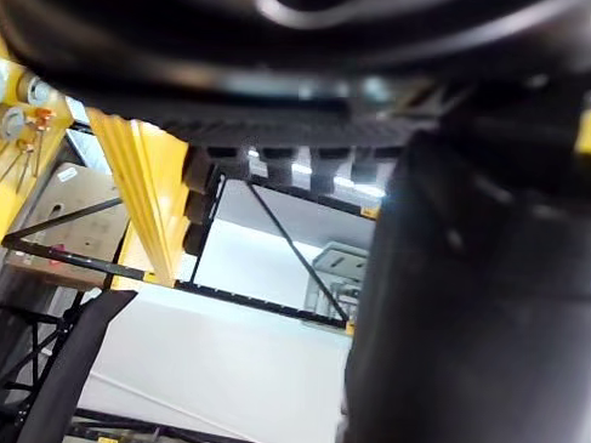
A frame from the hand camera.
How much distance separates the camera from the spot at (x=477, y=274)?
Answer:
4.6 centimeters
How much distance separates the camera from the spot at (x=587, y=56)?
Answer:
4.4 centimeters
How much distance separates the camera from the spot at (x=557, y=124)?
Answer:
4.4 centimeters
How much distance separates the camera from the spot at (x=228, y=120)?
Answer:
6.2 centimeters
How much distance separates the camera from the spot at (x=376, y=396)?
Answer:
5.5 centimeters
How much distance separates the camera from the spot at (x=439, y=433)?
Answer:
5.0 centimeters
